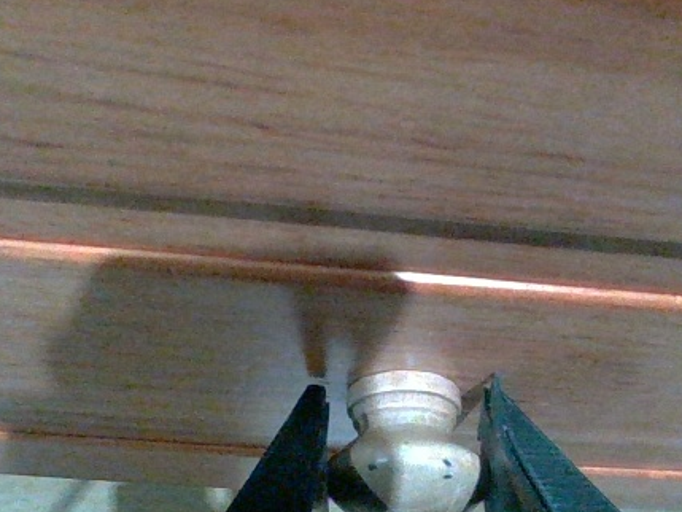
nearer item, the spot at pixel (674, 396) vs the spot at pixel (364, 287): the spot at pixel (364, 287)
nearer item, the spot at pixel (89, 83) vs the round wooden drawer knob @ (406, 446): the spot at pixel (89, 83)
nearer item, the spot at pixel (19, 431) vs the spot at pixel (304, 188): the spot at pixel (304, 188)
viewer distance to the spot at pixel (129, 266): 72 millimeters
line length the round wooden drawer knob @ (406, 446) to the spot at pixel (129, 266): 42 millimeters
